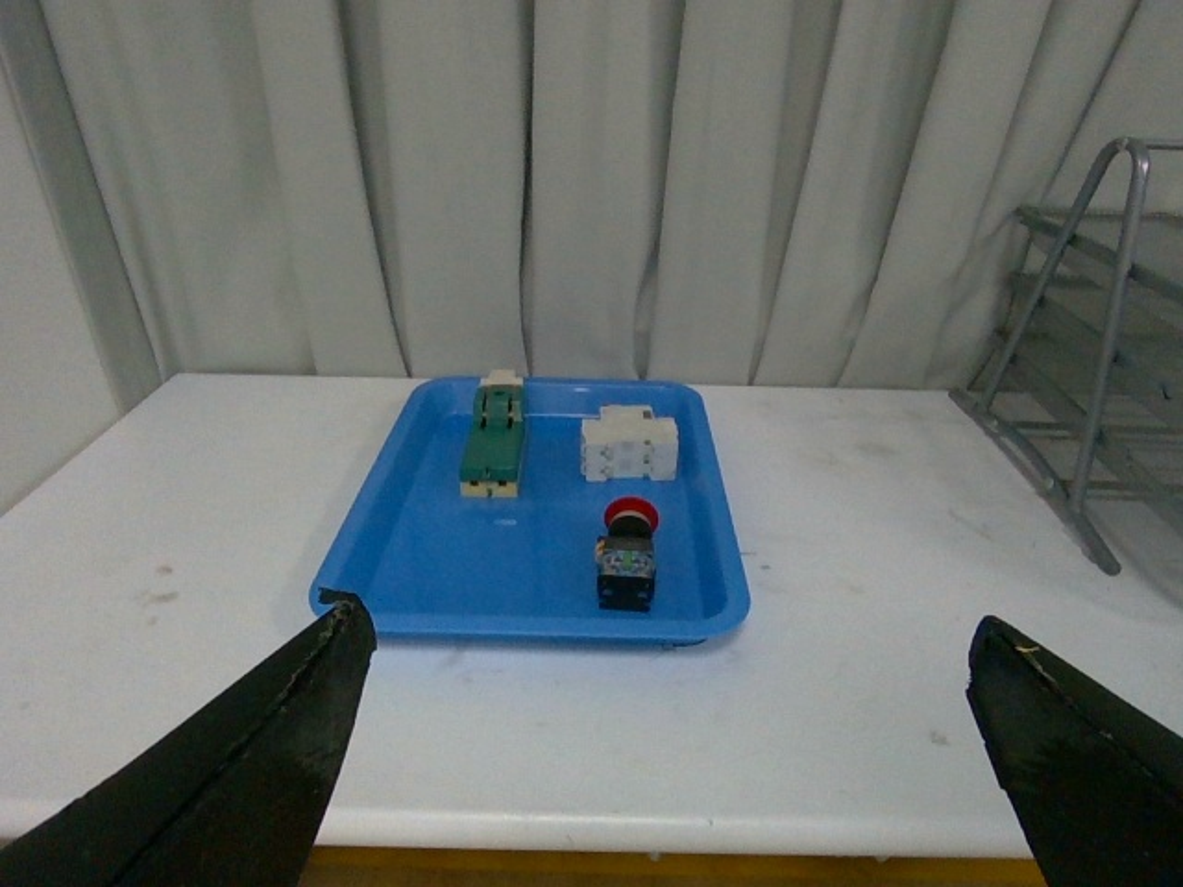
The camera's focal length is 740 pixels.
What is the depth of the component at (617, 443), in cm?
58.6
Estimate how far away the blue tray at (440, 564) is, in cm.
51.3
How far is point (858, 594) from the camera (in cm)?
49.2
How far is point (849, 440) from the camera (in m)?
0.662
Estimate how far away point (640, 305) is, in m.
0.706
